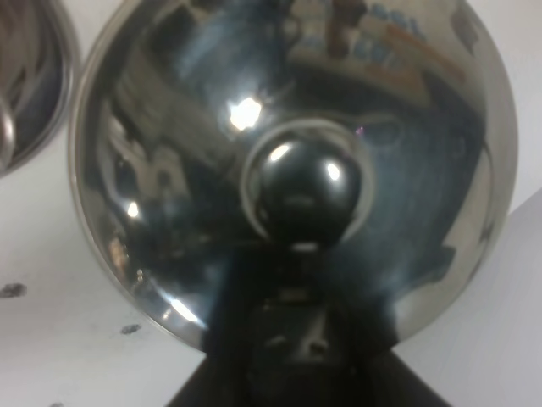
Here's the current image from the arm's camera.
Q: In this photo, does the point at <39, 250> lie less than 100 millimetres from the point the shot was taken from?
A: no
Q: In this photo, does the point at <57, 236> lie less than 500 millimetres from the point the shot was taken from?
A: yes
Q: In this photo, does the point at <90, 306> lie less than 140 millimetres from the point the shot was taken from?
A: no
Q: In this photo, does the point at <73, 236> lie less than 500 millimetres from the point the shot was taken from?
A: yes
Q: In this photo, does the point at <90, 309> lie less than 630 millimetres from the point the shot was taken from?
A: yes
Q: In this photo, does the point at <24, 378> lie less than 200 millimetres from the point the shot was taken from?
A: no
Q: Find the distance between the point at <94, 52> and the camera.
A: ~170 millimetres
